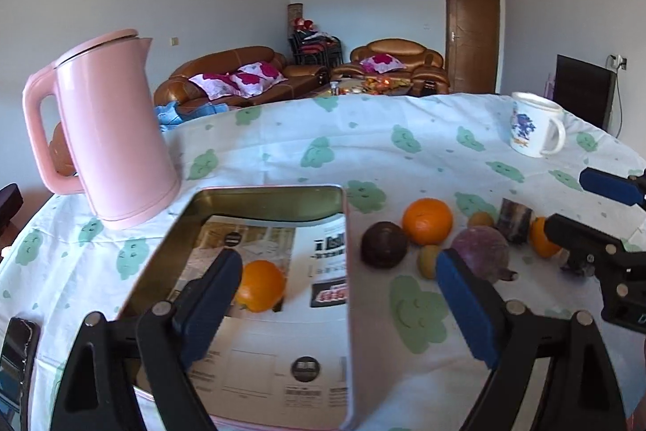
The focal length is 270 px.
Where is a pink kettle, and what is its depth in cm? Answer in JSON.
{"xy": [126, 176], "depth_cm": 24.8}
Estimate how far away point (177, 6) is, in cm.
205.4
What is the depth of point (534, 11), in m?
2.06
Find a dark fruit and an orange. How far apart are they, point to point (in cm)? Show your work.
Dark fruit: at (383, 248), depth ≈ 20.8 cm
Orange: at (428, 220), depth ≈ 22.1 cm
Gap in the image plane ≈ 4.5 cm
Depth gap = 22.1 − 20.8 = 1.3 cm
Distance = √(gap in the image plane² + depth gap²) = √(4.5² + 1.3²) = 4.7 cm
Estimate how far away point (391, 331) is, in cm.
16.2
